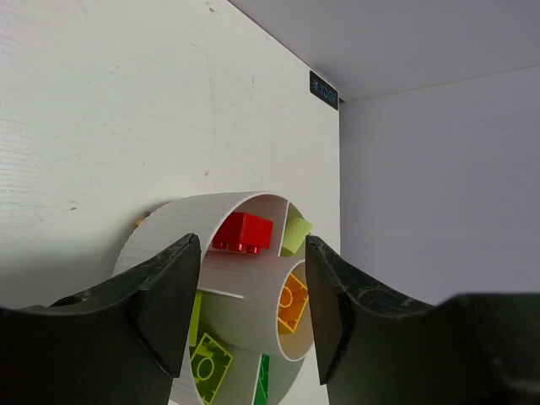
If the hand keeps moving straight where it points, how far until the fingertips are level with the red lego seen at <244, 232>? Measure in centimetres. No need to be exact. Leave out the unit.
3
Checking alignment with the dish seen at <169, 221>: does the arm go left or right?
left
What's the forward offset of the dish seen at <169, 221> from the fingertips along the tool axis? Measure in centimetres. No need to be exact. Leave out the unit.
4
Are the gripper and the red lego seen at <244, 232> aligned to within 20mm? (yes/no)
no
